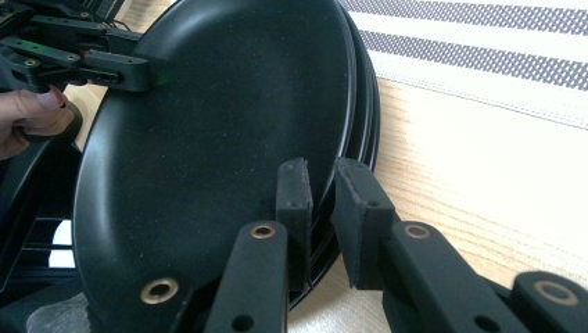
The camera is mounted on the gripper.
1. Which of the mat at pixel (x=484, y=42) and the spot at pixel (x=153, y=115) is at the greater distance from the camera?
1: the mat at pixel (x=484, y=42)
2: the spot at pixel (x=153, y=115)
2
2. How far away from the viewer does the plate at pixel (x=208, y=139) sit?
1: 7.6 in
2: 29.3 in
3: 15.0 in
1
3. How far does the spot at pixel (x=171, y=142) lie from the point of view of this shot?
1: 5.2 in
2: 3.3 in
3: 8.2 in
4: 2.1 in
3
4. is the spot at pixel (x=369, y=186) further away than 1.3 in from cam
1: Yes
2: No
1
5. The spot at pixel (x=499, y=139) closer than the spot at pixel (x=218, y=85)?
1: No
2: Yes
2
